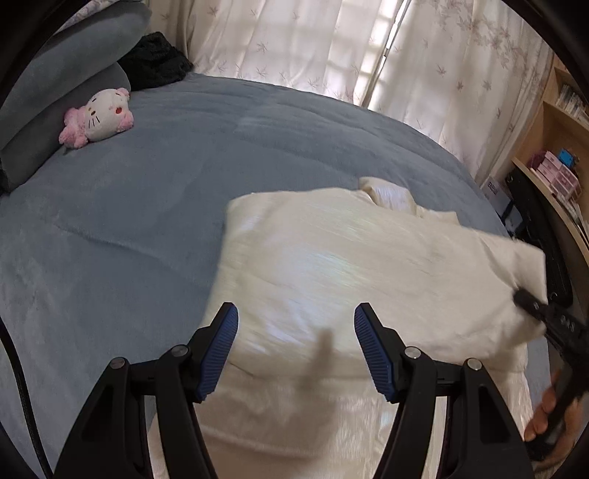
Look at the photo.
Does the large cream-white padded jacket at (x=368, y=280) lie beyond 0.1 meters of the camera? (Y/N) Y
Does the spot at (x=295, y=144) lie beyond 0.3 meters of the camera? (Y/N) Y
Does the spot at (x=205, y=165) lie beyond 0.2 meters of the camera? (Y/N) Y
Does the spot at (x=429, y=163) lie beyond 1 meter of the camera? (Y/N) N
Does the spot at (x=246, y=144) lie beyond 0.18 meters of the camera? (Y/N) Y
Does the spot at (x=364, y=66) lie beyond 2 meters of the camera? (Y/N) N
